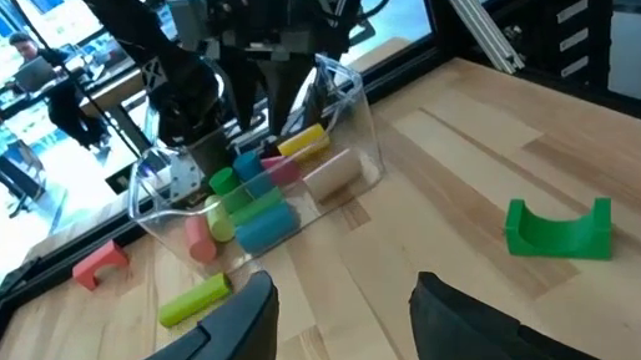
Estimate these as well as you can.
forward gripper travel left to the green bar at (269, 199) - 29 cm
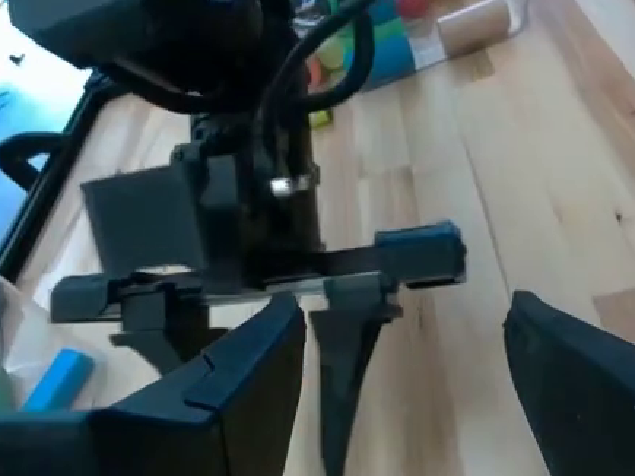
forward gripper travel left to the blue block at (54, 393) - 18 cm
